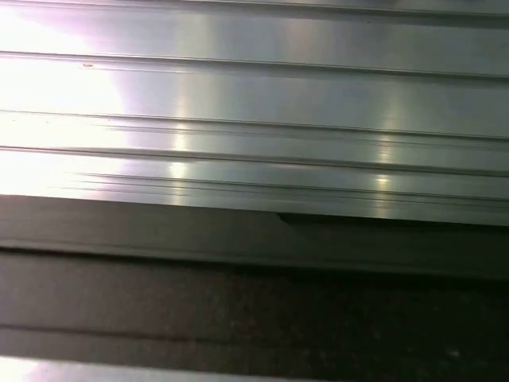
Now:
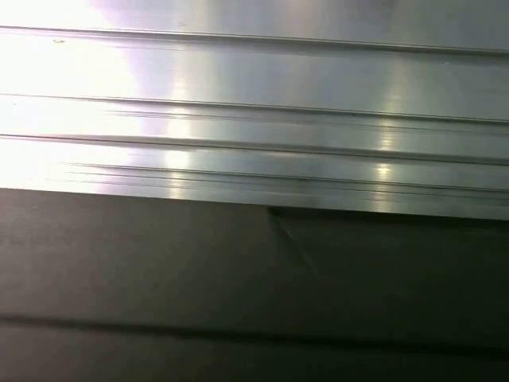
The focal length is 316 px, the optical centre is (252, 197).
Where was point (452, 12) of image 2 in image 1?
[439, 41]
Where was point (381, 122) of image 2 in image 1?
[378, 138]
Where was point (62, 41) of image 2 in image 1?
[90, 65]
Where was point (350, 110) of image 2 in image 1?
[350, 127]
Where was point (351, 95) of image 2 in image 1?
[351, 114]
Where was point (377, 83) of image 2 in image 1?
[373, 103]
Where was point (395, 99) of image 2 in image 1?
[390, 117]
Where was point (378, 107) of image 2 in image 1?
[376, 125]
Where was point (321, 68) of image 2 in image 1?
[324, 90]
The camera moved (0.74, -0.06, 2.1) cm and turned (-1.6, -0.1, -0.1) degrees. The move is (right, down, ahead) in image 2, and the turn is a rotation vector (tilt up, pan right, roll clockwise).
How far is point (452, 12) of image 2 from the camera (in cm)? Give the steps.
Same point in image 1: (439, 41)
Lens distortion: small
Without the rotation = (439, 41) rotated by (1.6, 0.1, 0.1) degrees = (443, 30)
Parallax in y = 30 - 12 = 18 px
Pixels from centre = 30 - 197 = -167 px
Depth = (focal length · move down - pixels from centre · move ahead) / parallax = (316 · (-0.06) - (-167) · 2.1) / 18 = (-18.96 - (-350.7)) / 18 = 331.74 / 18 = 18.4 cm
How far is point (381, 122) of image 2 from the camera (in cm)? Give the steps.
Same point in image 1: (378, 138)
Lens distortion: small
Without the rotation = (378, 138) rotated by (1.6, 0.1, 0.1) degrees = (379, 129)
Parallax in y = 129 - 122 = 7 px, too small to triangulate
Depth ≈ 19.0 cm
